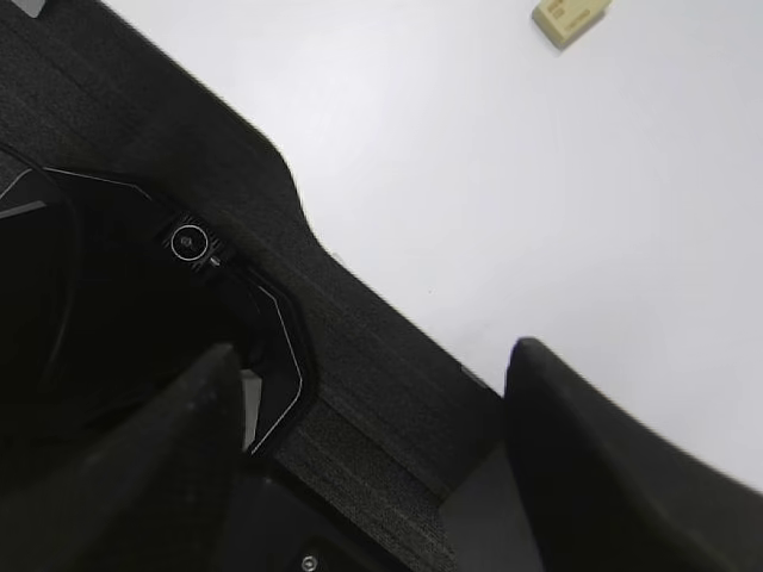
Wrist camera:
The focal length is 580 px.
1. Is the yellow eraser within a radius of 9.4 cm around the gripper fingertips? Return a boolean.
false
